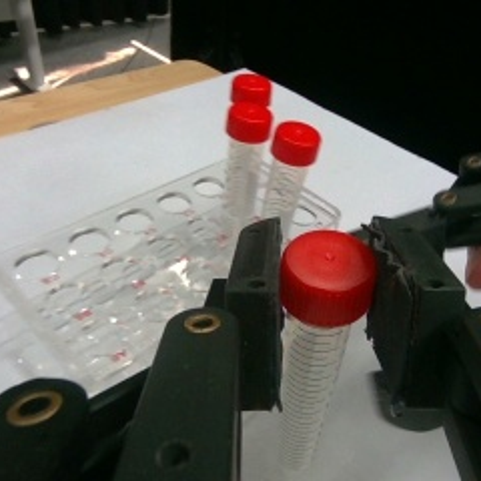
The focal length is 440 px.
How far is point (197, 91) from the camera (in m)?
0.48
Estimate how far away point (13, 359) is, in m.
0.22
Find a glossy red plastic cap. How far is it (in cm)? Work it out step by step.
Position in the image: (295, 147)
Endpoints: (273, 138), (318, 149)
Span in pixels = √((318 - 273)² + (149 - 138)²) = 46 px
Actual span ≈ 1.9 cm
Depth = focal length × actual span / span in pixels = 440 × 1.9 / 46 = 18.2 cm
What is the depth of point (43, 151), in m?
0.36
